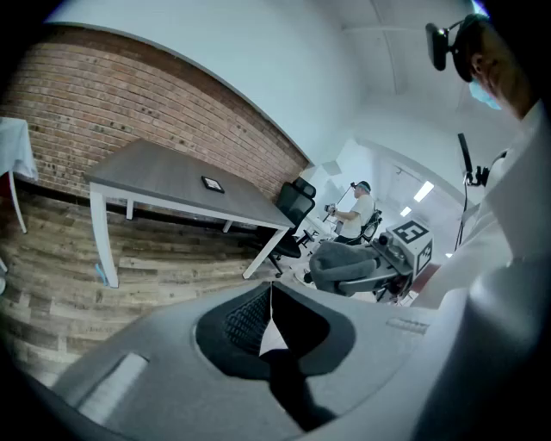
Input: Distance of the black office chair at (x=293, y=207) from the lens?
Output: 172.9 centimetres
Input: Tell me: point (x=332, y=266) or point (x=272, y=186), which is nearer the camera?
Output: point (x=332, y=266)
Input: Ranking point (x=281, y=258) and point (x=327, y=220) by distance from the camera, which comes out farther?
Output: point (x=327, y=220)
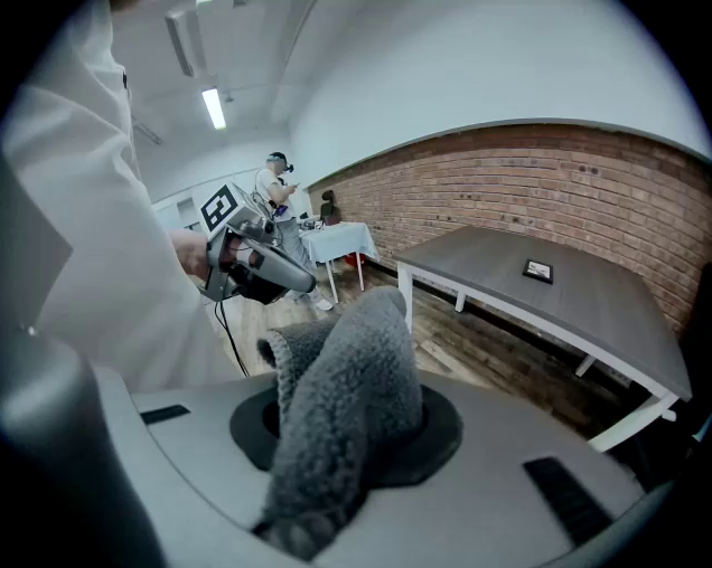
Input: Distance of point (x=383, y=413) from the lens?
Output: 6.2 centimetres
Input: Tell me: the grey fluffy cloth at (x=345, y=400) or the white-covered table at (x=339, y=239), which is nearer the camera?
Output: the grey fluffy cloth
Input: Ranking point (x=317, y=299) and point (x=237, y=264) by distance from the camera, which comes out farther?
Output: point (x=317, y=299)
